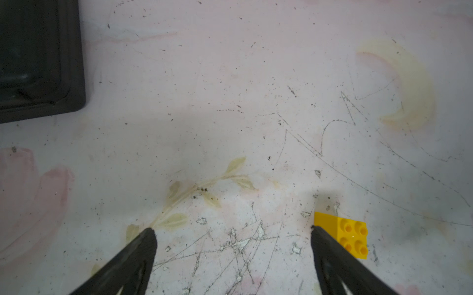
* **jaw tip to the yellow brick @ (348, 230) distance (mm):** 133
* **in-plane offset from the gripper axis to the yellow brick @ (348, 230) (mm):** right: 112, down: 56
